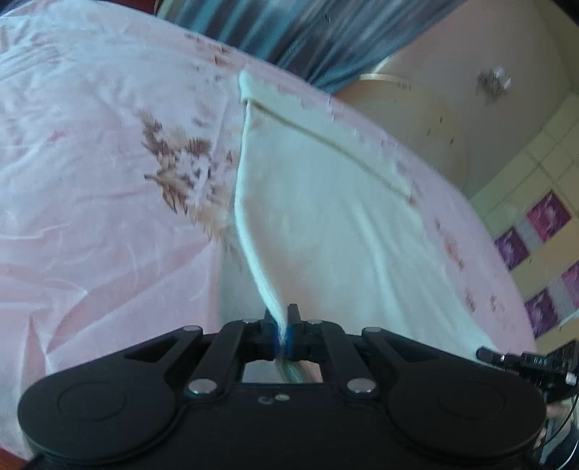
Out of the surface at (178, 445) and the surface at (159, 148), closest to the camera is the surface at (178, 445).
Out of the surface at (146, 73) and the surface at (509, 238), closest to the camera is the surface at (146, 73).
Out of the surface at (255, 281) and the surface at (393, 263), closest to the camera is the surface at (255, 281).
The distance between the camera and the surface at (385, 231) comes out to 347 mm.
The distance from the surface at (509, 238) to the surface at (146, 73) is 3038 mm.
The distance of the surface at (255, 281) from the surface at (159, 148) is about 143 mm.
